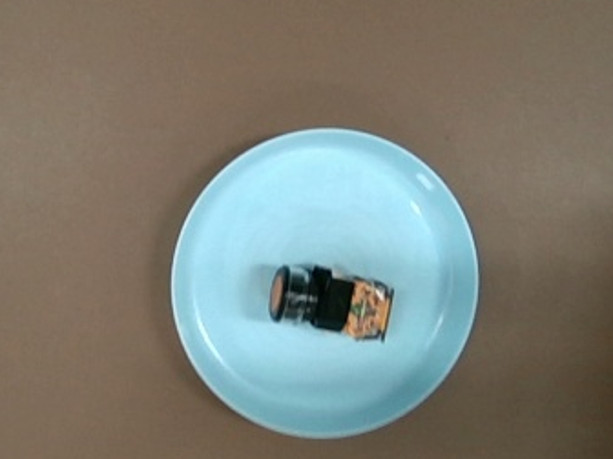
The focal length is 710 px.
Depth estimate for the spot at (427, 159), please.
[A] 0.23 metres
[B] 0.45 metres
B

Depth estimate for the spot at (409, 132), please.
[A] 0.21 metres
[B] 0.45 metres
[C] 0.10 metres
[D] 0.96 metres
B

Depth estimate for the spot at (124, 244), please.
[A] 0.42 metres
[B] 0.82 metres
A

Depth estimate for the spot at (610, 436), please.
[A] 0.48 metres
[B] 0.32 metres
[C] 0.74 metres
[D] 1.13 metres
A

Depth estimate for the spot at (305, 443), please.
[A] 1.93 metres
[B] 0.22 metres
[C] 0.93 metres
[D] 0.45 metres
D

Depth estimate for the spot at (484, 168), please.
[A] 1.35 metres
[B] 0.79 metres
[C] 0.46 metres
C

